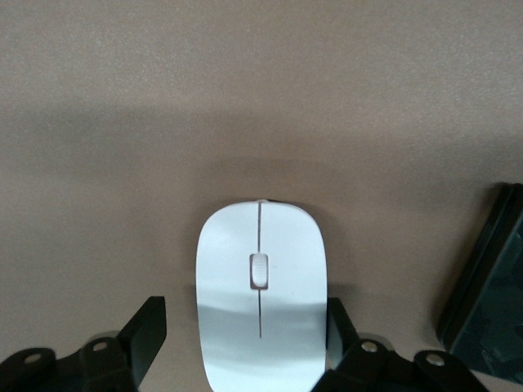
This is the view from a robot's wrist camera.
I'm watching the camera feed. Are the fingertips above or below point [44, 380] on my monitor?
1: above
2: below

1

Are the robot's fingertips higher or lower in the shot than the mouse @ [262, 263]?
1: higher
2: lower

2

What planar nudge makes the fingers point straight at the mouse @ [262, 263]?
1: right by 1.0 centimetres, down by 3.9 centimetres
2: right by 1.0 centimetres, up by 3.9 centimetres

2

